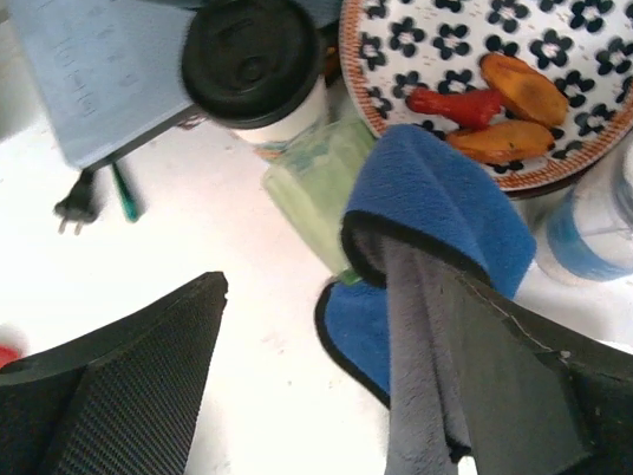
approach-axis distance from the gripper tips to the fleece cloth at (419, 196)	0.07 metres.
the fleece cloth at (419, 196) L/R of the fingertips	Right.
